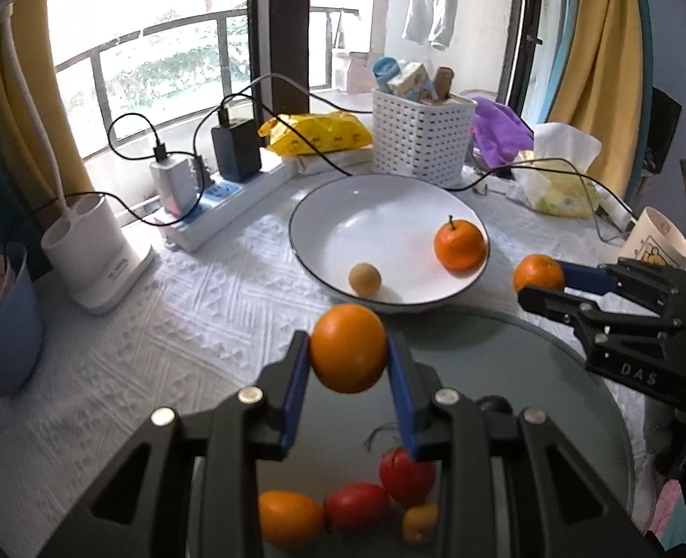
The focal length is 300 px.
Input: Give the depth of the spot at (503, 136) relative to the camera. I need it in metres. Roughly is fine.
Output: 0.38 m
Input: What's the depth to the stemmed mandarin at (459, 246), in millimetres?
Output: 224 mm
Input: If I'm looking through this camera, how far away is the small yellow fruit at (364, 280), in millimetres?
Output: 215 mm
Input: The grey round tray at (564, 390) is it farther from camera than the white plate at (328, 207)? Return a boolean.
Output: false
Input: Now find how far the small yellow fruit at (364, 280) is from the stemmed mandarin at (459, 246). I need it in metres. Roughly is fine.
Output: 0.08 m
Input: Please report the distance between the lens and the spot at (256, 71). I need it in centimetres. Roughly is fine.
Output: 34 cm
